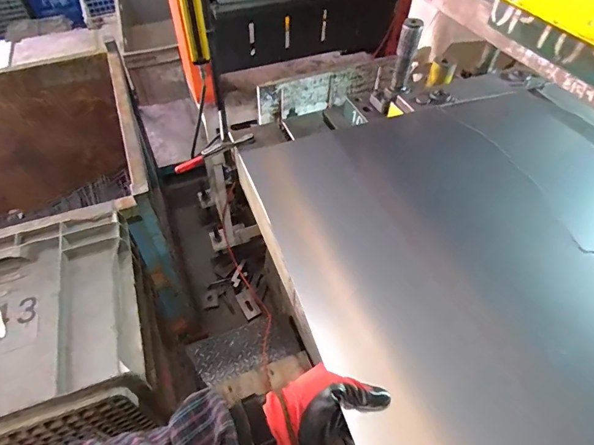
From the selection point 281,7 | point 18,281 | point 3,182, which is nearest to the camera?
point 18,281

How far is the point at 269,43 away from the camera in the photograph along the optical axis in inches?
53.06

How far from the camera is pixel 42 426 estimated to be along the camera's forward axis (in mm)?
383

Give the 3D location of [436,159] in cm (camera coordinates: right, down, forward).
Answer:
(26.4, -12.0, 74.5)

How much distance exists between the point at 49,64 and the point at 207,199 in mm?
950

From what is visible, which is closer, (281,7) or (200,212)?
(281,7)

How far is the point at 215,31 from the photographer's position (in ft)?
3.662

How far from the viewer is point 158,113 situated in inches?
97.98

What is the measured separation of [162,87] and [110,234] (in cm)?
140.2

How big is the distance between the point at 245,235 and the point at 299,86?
3.112 feet

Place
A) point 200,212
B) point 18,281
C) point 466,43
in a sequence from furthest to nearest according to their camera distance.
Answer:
point 200,212
point 466,43
point 18,281

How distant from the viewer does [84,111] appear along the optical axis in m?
1.697

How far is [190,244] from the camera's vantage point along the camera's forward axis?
2.399 m

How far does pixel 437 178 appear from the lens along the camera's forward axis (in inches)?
29.64

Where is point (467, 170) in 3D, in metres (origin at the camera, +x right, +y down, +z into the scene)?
(0.308, -0.096, 0.715)

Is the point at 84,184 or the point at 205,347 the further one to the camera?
the point at 84,184

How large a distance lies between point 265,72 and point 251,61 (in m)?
0.086

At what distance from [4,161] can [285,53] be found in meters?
1.349

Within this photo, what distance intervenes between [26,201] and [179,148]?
110.0cm

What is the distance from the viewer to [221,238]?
191.5 centimetres

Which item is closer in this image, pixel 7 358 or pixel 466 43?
pixel 7 358

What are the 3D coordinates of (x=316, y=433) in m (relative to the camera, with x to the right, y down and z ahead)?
(0.020, 0.222, 0.400)

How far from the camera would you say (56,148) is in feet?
5.778
